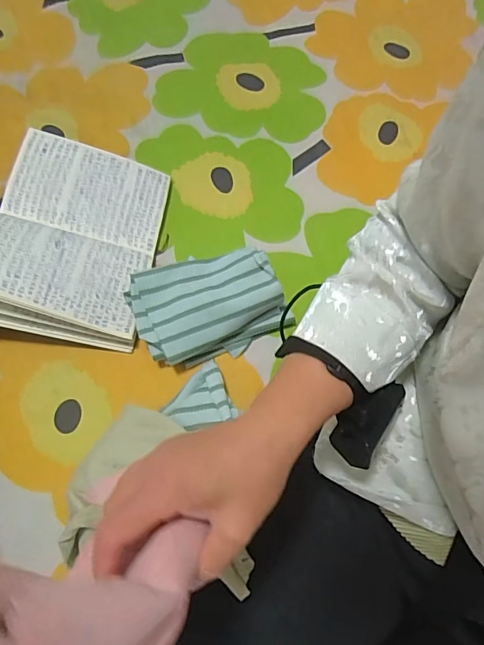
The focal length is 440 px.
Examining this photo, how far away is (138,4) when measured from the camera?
0.853 meters

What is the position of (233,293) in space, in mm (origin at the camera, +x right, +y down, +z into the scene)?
(-12, -36, 557)

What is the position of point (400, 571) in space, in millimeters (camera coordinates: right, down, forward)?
(131, 207, 368)

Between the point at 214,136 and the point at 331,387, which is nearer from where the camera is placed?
the point at 331,387

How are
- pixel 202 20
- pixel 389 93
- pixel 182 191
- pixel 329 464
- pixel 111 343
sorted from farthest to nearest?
1. pixel 202 20
2. pixel 389 93
3. pixel 182 191
4. pixel 111 343
5. pixel 329 464

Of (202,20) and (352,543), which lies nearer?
(352,543)

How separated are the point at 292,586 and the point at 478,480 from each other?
0.778 feet

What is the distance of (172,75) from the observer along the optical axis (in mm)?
778

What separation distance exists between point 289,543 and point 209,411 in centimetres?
17.5

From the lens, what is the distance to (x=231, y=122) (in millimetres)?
742

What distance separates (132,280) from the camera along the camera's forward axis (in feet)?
1.845

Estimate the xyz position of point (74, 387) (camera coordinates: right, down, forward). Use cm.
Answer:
(-21.5, 8.4, 56.4)

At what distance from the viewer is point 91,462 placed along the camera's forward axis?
1.582ft

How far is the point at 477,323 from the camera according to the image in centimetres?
20.0

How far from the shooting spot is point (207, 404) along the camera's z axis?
527mm

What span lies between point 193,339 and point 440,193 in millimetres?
343

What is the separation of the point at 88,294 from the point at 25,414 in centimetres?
17.1

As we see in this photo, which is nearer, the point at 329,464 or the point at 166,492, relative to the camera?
the point at 166,492

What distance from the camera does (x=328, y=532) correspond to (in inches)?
15.30

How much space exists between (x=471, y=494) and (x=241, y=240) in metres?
0.475

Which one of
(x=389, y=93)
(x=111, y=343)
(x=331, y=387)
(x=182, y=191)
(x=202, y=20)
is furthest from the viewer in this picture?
(x=202, y=20)

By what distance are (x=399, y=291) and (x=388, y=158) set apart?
47.9 cm

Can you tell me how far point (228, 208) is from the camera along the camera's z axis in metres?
0.672
